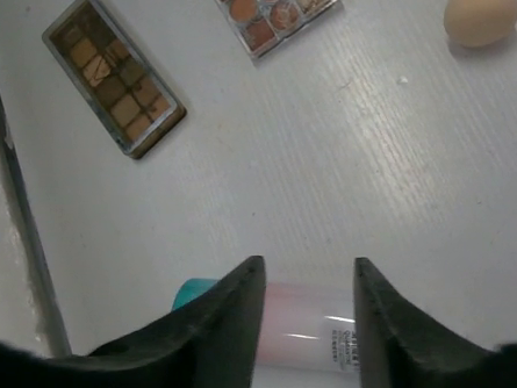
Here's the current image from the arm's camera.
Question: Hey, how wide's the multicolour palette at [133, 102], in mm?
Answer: 52

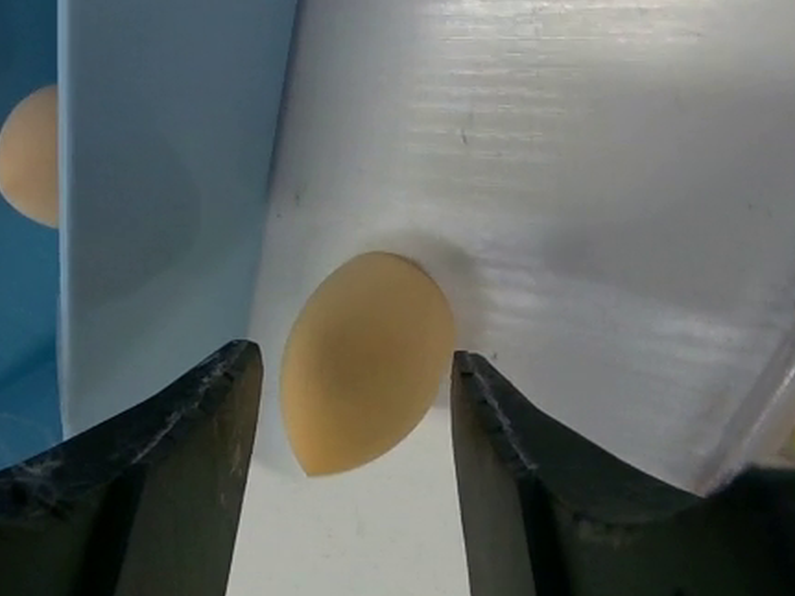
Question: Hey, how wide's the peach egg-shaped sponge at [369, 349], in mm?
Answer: 37

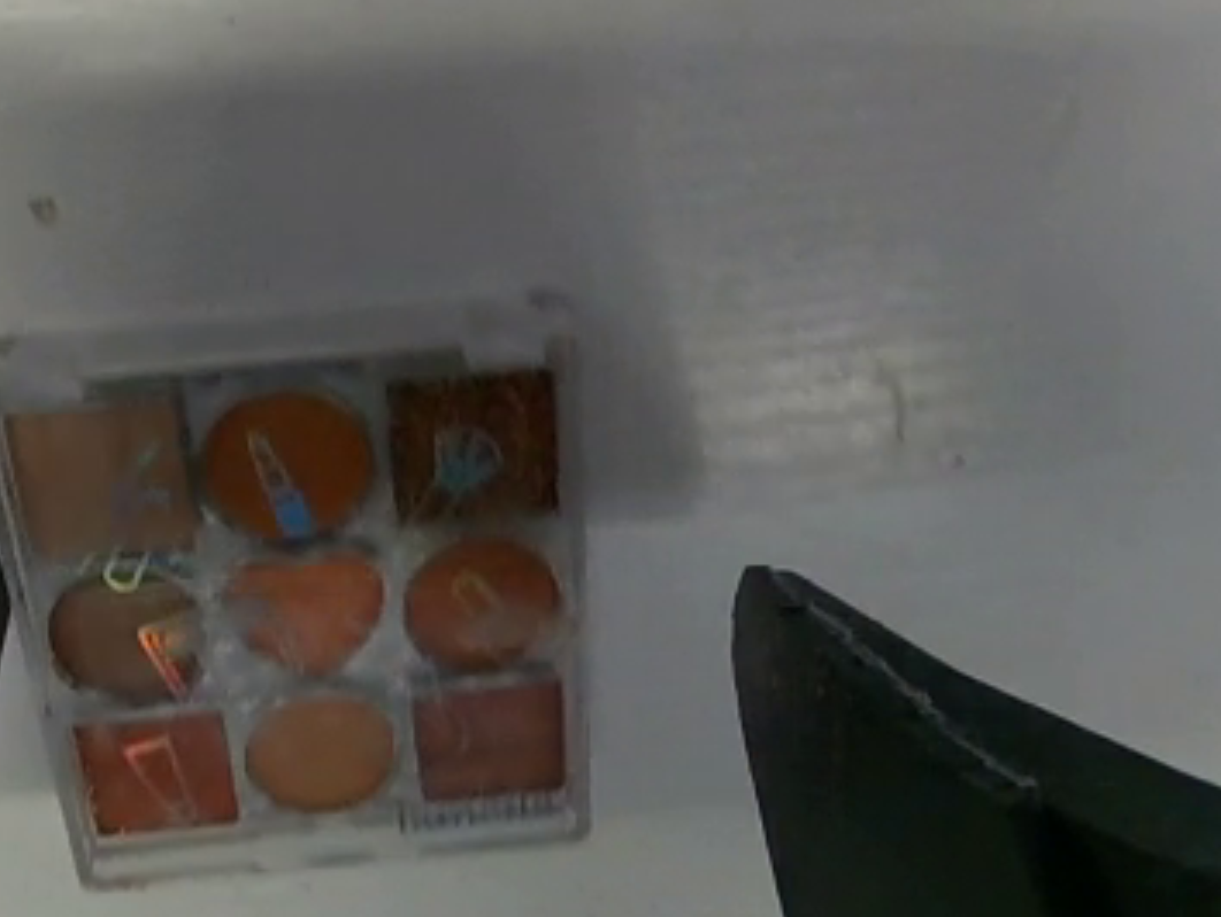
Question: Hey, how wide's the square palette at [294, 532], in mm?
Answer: 66

